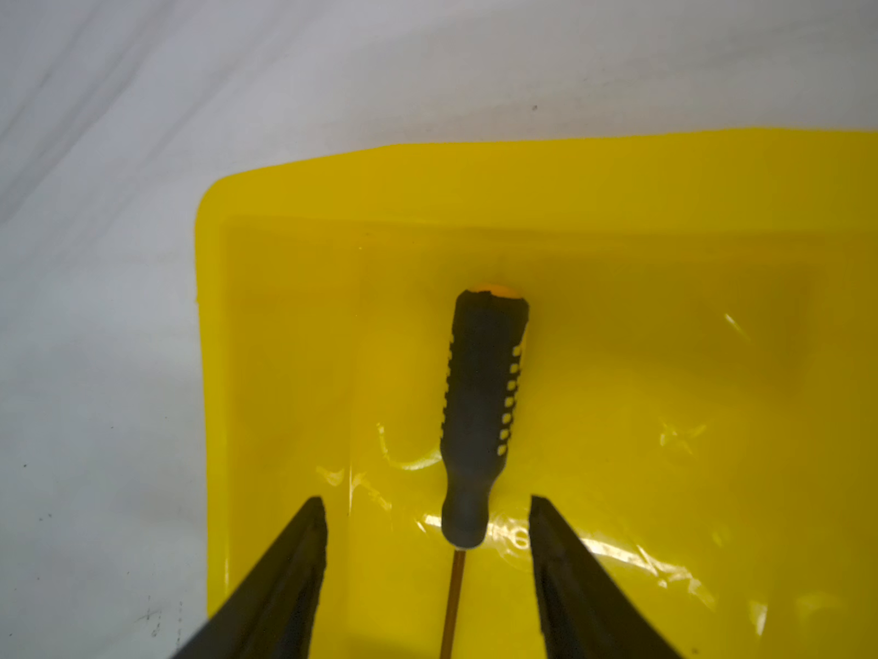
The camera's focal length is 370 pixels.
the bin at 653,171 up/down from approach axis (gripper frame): 3.2 inches up
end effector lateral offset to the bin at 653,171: 1.5 inches right
